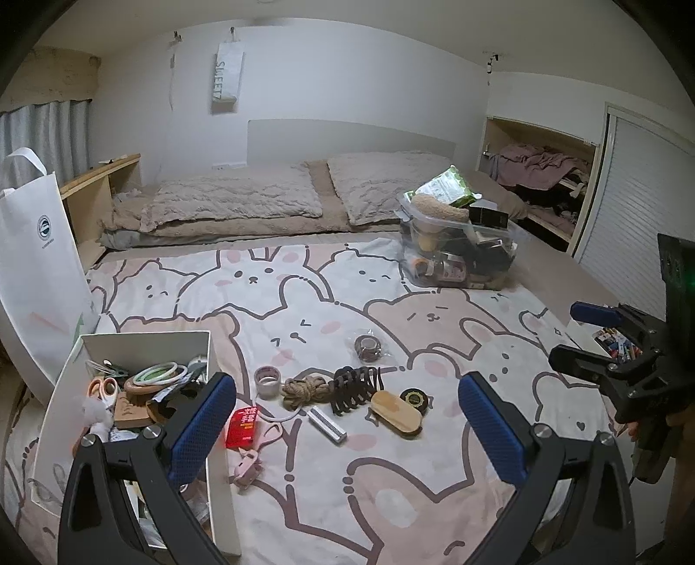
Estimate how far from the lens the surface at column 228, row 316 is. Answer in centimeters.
55.2
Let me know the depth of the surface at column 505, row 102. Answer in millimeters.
1052
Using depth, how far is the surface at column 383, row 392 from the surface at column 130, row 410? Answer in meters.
0.389
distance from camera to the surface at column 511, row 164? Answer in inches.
46.4
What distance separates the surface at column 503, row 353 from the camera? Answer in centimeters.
51.5
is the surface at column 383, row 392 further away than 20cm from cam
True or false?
True.
